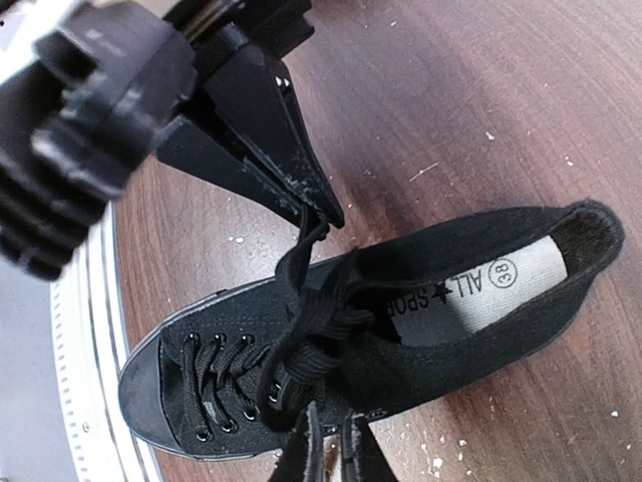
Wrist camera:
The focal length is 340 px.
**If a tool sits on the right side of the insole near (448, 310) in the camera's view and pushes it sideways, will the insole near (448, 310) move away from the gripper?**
No.

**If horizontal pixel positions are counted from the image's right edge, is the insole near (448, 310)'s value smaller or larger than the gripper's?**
Smaller.

